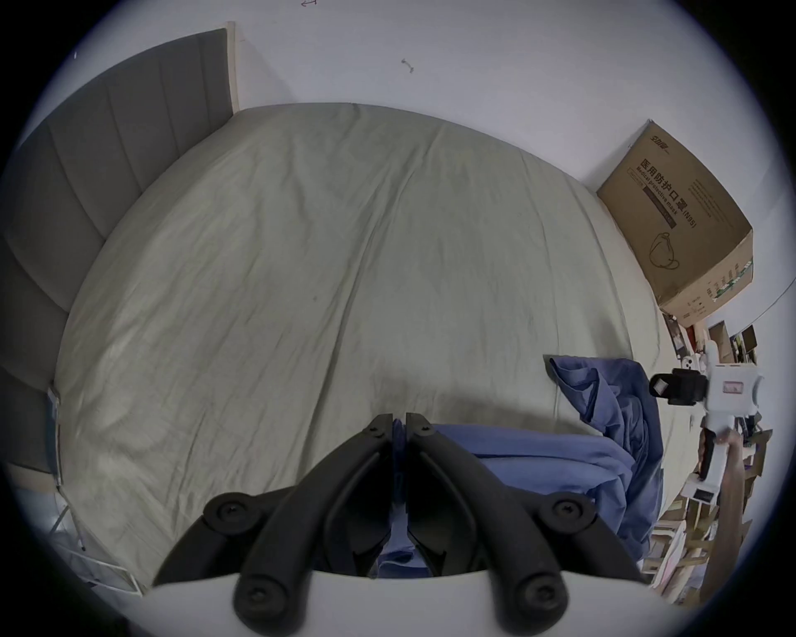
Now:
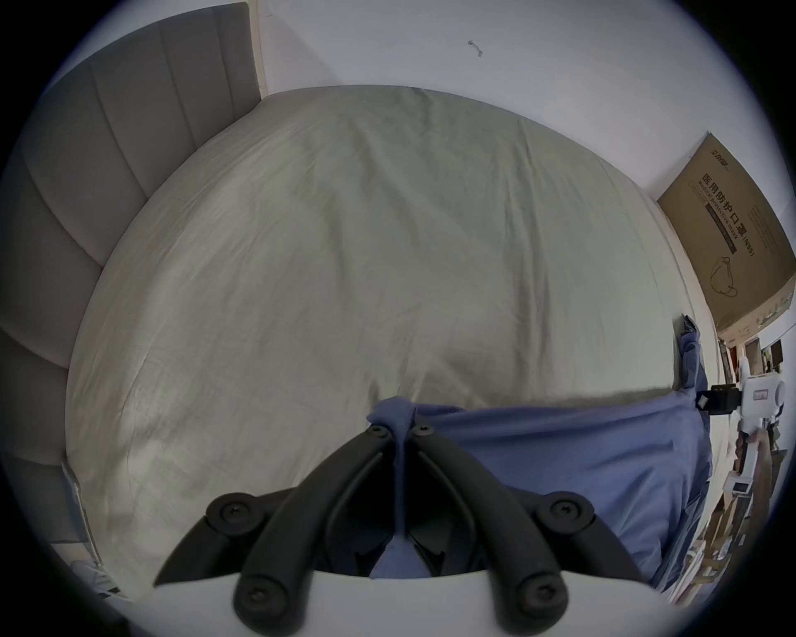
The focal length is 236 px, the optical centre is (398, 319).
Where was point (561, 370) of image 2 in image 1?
[387, 277]
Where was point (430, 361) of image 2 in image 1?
[292, 265]
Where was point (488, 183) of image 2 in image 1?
[371, 172]
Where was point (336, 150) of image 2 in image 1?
[273, 159]
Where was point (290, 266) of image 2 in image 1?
[230, 225]
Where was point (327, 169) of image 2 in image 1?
[263, 171]
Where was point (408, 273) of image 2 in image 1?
[292, 224]
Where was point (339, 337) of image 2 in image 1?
[247, 256]
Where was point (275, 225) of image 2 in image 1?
[226, 205]
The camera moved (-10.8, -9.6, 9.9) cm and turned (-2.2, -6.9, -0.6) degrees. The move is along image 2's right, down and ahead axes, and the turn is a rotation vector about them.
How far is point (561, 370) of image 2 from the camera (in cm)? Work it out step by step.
Match in image 1: (387, 277)
Lens distortion: too large to triangulate
Estimated depth ≈ 15.4 cm
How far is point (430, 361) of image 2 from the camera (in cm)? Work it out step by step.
Match in image 1: (292, 265)
Lens distortion: too large to triangulate
Estimated depth ≈ 14.9 cm
